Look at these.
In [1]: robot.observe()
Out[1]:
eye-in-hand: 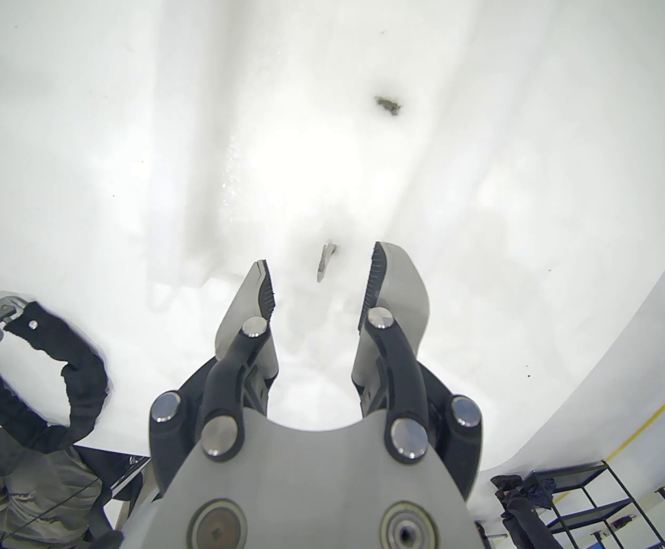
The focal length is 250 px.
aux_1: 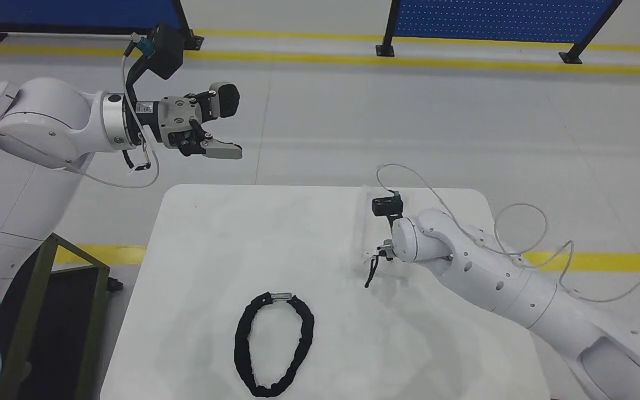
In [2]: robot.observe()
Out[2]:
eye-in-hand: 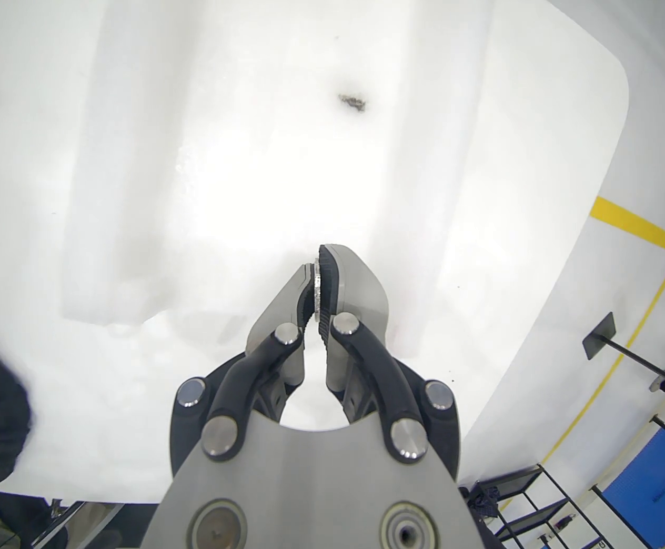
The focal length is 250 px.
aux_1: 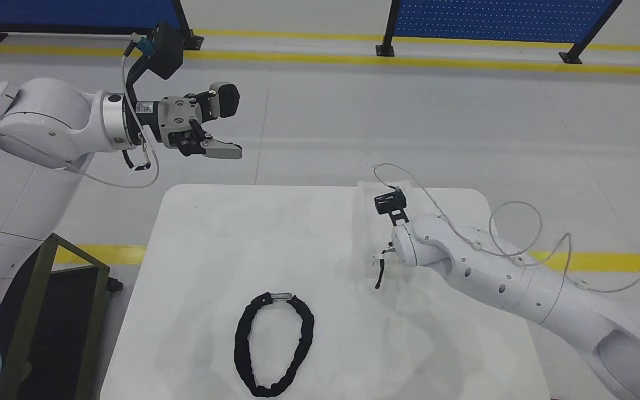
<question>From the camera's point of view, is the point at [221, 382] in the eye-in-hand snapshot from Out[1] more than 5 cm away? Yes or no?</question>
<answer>yes</answer>
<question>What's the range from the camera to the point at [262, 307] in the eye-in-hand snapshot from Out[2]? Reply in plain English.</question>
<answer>The point at [262, 307] in the eye-in-hand snapshot from Out[2] lies at roughly 21.7 cm from the camera.</answer>
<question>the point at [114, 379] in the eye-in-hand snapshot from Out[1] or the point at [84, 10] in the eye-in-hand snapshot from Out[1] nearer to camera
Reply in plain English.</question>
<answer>Looking at the point at [114, 379] in the eye-in-hand snapshot from Out[1] and the point at [84, 10] in the eye-in-hand snapshot from Out[1], the camera sits closer to the point at [84, 10] in the eye-in-hand snapshot from Out[1].</answer>
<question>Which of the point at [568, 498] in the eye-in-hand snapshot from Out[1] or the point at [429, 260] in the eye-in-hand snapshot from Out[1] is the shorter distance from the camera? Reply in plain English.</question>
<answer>For the point at [568, 498] in the eye-in-hand snapshot from Out[1] versus the point at [429, 260] in the eye-in-hand snapshot from Out[1], closer to the camera is the point at [429, 260] in the eye-in-hand snapshot from Out[1].</answer>
